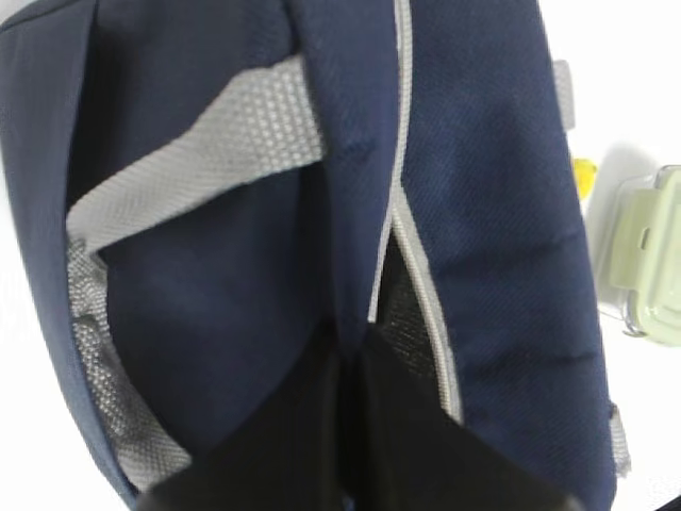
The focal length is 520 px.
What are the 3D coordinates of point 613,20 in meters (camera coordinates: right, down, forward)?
(0.240, -0.190, 0.464)

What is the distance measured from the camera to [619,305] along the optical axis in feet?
1.564

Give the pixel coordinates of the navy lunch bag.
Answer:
(501, 214)

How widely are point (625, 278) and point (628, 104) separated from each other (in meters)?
0.159

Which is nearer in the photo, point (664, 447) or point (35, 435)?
point (35, 435)

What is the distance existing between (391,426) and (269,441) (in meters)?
0.017

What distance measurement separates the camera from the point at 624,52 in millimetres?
473

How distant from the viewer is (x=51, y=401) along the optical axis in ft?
0.895

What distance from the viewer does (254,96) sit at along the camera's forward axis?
3.87 inches

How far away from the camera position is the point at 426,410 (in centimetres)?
8.1

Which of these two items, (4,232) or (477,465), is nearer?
(477,465)

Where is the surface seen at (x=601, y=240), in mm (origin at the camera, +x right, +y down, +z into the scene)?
(235, 2, 474)

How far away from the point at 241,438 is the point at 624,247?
46.5 centimetres

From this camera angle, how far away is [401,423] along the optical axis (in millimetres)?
77

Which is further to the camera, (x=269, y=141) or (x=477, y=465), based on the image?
(x=269, y=141)

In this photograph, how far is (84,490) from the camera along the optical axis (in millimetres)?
282

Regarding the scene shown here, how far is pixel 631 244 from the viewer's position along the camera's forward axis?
0.453 meters

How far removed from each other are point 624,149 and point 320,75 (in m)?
0.467
